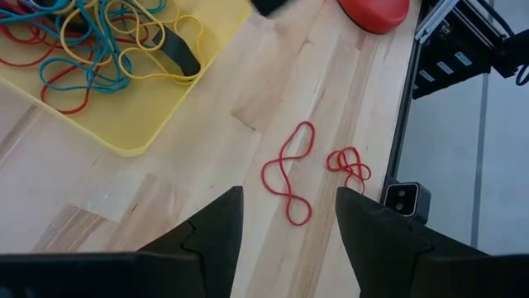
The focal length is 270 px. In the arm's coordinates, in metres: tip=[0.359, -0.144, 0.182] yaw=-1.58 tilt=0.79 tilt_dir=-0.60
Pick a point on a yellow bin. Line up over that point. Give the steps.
Yellow bin: pixel (124, 117)
Where the gripper would land: (186, 216)
Offset right in the image: about -0.067 m
Offset up in the image: about 0.090 m
Image right, in the arm's axes = (cos(yaw), sin(yaw)) = (cos(-1.58), sin(-1.58)) = (-0.009, -1.000)
Image up, in the arm's axes = (-sin(yaw), cos(yaw)) = (1.000, -0.009)
Move = offset right * image right + offset up * image up = -0.067 * (-0.009, -1.000) + 0.090 * (1.000, -0.009) = (0.091, 0.066) m
Goal = tip + move = (0.359, -0.144) + (0.091, 0.066) = (0.450, -0.078) m
Length of the move = sqrt(0.091^2 + 0.066^2) = 0.112 m
Lined up to begin with (within 0.02 m)? 0.112 >= 0.02, so no
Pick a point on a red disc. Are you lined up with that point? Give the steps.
Red disc: pixel (377, 15)
Where the gripper would land: (186, 216)
Offset right in the image: about 0.250 m
Offset up in the image: about 0.306 m
Image right, in the arm's axes = (cos(yaw), sin(yaw)) = (cos(-1.58), sin(-1.58)) = (-0.009, -1.000)
Image up, in the arm's axes = (-sin(yaw), cos(yaw)) = (1.000, -0.009)
Move = offset right * image right + offset up * image up = 0.250 * (-0.009, -1.000) + 0.306 * (1.000, -0.009) = (0.304, -0.253) m
Goal = tip + move = (0.359, -0.144) + (0.304, -0.253) = (0.663, -0.397) m
Length of the move = sqrt(0.304^2 + (-0.253)^2) = 0.396 m
Lined up (within 0.02 m)? 0.396 >= 0.02, so no
